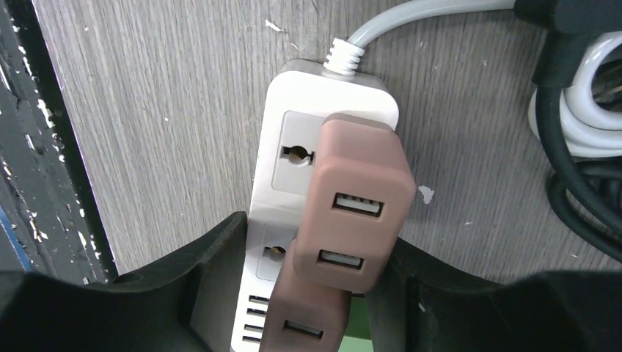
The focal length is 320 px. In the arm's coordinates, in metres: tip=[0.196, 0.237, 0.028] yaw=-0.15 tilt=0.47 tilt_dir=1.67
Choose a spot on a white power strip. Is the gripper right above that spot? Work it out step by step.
White power strip: pixel (312, 94)
Where the gripper would land: (300, 218)
Error right in the image ≈ 0.006 m
Error up in the image ≈ 0.060 m
Image right, in the arm's axes = (cos(yaw), sin(yaw)) = (cos(-0.15), sin(-0.15)) = (0.989, -0.149)
Image up, in the arm's axes = (-sin(yaw), cos(yaw)) = (0.149, 0.989)
Move = error right * image right + error up * image up = 0.006 * (0.989, -0.149) + 0.060 * (0.149, 0.989) = (0.015, 0.058) m
Target = tip + move = (0.196, 0.237) + (0.015, 0.058) = (0.211, 0.295) m
Length of the move = sqrt(0.015^2 + 0.058^2) = 0.060 m
Lined up (within 0.02 m)? 0.060 >= 0.02, so no
